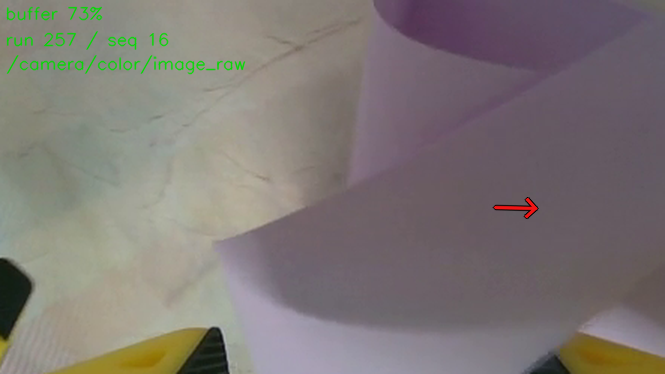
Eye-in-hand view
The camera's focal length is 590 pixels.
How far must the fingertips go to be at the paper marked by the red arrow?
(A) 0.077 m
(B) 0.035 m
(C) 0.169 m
(B) 0.035 m
